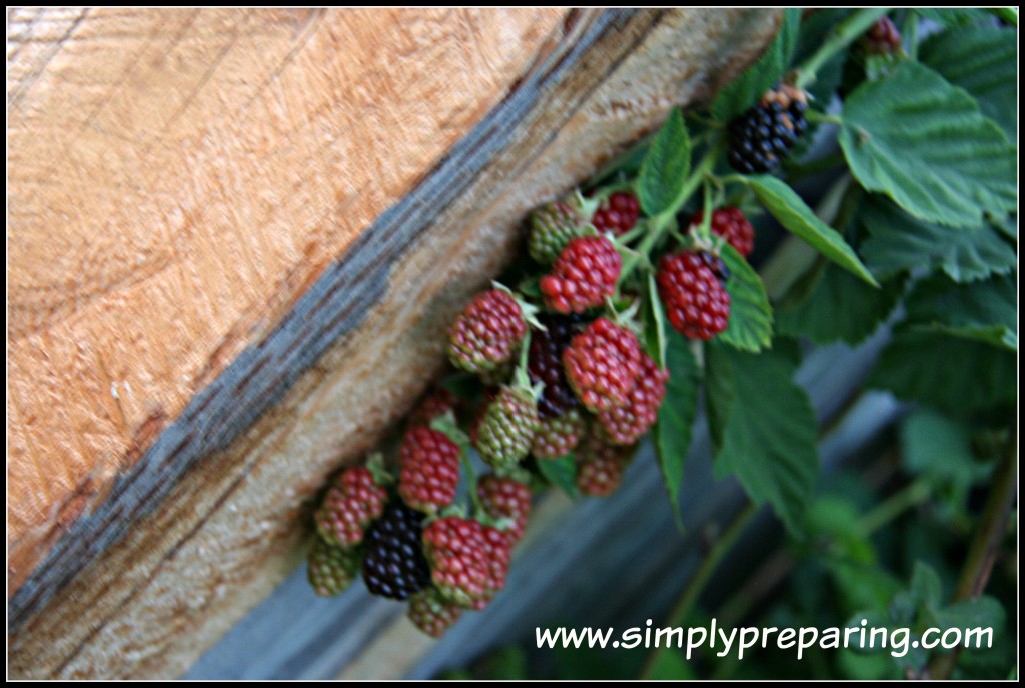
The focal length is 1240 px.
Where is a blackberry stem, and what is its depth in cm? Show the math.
Pixel: (674, 209)
Opposite edges: (620, 283), (722, 139)
Size in pixels = sqrt((722 - 620)**2 + (283 - 139)**2) = 176 px
Real size ~ 4.0 cm
Depth = focal length * real size / size in pixels = 1240 * 4.0 / 176 = 28.2 cm
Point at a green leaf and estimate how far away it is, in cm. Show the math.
Pixel: (677, 418)
Opposite edges: (677, 524), (683, 338)
Size in pixels = sqrt((683 - 677)**2 + (524 - 338)**2) = 186 px
Real size ~ 4.7 cm
Depth = focal length * real size / size in pixels = 1240 * 4.7 / 186 = 31.3 cm
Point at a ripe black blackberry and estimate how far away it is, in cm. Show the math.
Pixel: (552, 363)
Opposite edges: (551, 417), (553, 313)
Size in pixels = sqrt((553 - 551)**2 + (417 - 313)**2) = 104 px
Real size ~ 2.3 cm
Depth = focal length * real size / size in pixels = 1240 * 2.3 / 104 = 27.4 cm
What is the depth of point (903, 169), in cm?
29.1
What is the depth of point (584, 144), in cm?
27.4
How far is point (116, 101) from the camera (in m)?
0.243
